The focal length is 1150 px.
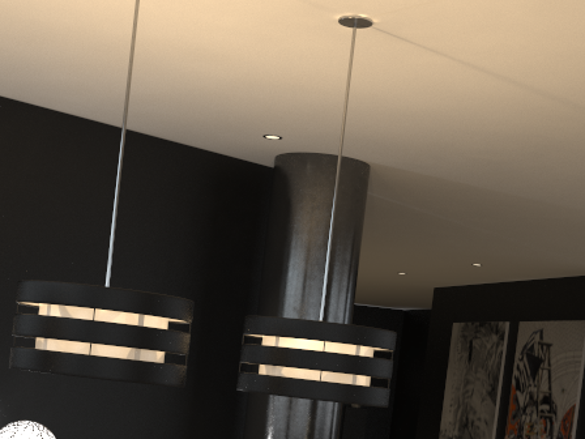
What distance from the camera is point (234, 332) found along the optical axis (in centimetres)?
692

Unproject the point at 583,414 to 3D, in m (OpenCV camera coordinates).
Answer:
(2.65, 1.78, 10.61)

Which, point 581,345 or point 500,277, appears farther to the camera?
point 500,277

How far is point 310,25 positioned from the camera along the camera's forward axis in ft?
14.2

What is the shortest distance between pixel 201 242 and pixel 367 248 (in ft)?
13.7

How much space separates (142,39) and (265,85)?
28.2 inches

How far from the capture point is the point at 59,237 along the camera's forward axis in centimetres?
613

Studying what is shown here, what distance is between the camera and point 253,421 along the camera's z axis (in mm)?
6492

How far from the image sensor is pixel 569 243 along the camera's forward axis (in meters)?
9.09

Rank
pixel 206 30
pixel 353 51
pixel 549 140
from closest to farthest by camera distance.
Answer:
1. pixel 353 51
2. pixel 206 30
3. pixel 549 140

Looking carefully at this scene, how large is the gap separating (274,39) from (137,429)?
9.02 feet

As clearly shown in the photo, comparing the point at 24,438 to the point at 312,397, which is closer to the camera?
the point at 312,397

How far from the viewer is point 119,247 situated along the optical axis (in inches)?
252

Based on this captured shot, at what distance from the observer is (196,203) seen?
266 inches

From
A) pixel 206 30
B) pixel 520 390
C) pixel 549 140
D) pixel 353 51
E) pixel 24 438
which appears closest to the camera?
pixel 353 51

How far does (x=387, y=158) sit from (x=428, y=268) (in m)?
5.45

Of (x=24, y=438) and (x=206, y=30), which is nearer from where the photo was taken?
(x=206, y=30)

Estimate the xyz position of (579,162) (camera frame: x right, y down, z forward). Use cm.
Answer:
(146, -27, 616)

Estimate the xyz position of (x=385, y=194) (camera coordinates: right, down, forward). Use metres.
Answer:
(0.60, -0.15, 7.71)

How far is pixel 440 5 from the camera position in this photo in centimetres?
398

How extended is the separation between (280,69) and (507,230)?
4.20 metres

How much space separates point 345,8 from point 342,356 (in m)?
1.18

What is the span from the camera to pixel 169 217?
6.62 metres
